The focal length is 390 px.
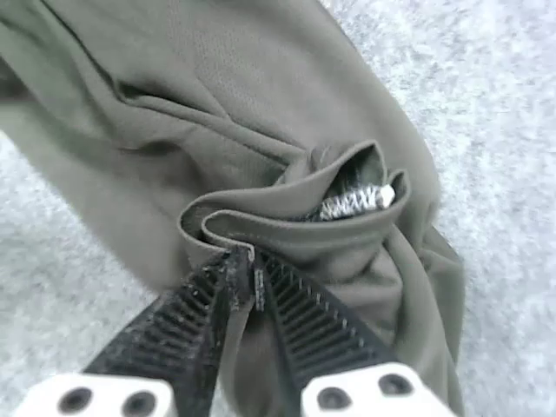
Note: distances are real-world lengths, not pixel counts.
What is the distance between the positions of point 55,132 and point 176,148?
4.8 centimetres

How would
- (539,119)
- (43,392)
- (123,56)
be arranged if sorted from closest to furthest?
(43,392)
(123,56)
(539,119)

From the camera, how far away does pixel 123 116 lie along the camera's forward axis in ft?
0.470

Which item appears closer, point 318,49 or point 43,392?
point 43,392

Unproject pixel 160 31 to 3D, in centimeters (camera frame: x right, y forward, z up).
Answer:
(-4.1, 14.3, 6.2)

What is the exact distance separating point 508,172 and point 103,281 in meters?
0.184

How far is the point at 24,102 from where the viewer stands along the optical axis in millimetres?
152

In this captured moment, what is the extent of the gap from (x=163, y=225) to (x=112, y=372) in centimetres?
8.0

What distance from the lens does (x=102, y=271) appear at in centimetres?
17.1

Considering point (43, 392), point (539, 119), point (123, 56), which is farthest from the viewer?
point (539, 119)

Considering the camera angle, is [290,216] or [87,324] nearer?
[290,216]

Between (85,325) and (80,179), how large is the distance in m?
0.065

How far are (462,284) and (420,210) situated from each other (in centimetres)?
4.2

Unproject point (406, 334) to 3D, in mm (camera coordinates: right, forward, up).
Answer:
(51, 153, -51)

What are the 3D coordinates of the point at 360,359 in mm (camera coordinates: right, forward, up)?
(19, 87, -34)

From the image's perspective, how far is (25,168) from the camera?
0.539ft

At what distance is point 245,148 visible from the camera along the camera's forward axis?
0.484ft

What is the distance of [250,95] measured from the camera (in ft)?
0.487

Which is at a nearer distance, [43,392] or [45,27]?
[43,392]

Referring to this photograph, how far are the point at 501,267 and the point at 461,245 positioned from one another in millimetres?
22

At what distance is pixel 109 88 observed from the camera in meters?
0.144

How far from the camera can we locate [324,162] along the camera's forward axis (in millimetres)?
147

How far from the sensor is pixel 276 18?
145mm
